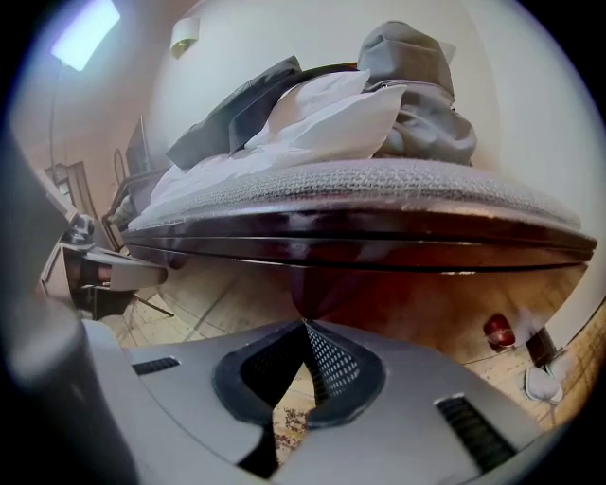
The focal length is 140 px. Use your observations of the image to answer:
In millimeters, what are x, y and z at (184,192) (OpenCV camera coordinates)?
(-226, -103, 215)

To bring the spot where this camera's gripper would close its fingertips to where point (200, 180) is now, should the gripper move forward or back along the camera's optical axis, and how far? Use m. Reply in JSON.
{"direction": "forward", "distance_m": 0.106}

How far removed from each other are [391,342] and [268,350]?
6.9 cm

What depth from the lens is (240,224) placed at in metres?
0.074

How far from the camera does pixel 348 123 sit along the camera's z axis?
0.356 ft

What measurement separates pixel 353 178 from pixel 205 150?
43.5 centimetres

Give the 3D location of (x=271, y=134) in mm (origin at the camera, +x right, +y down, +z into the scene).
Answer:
(-45, -154, 165)

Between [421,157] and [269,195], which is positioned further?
[421,157]

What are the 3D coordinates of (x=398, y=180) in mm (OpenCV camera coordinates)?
(48, -34, 62)

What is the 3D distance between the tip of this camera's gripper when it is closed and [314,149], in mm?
164

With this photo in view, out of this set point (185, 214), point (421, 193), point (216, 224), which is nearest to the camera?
point (421, 193)

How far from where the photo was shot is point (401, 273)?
2.84 inches

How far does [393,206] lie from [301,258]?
55 millimetres

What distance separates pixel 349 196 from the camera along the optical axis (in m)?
0.061

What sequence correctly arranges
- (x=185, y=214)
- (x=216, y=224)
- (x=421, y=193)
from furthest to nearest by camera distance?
(x=185, y=214)
(x=216, y=224)
(x=421, y=193)

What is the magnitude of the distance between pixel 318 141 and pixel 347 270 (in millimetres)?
135

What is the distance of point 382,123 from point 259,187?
0.469 feet

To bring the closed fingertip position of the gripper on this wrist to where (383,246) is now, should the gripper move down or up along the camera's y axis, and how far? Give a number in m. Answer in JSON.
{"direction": "up", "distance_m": 0.053}

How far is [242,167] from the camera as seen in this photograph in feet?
0.583

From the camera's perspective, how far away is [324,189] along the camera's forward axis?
7.1 cm

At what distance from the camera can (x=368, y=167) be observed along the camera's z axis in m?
0.076

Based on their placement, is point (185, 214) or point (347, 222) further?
point (185, 214)

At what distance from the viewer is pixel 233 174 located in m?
0.178

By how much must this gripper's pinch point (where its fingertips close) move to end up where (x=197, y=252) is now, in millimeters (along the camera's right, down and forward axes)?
(-89, -49, 5)

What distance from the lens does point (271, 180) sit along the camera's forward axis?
10.2 cm

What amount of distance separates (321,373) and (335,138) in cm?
20.5
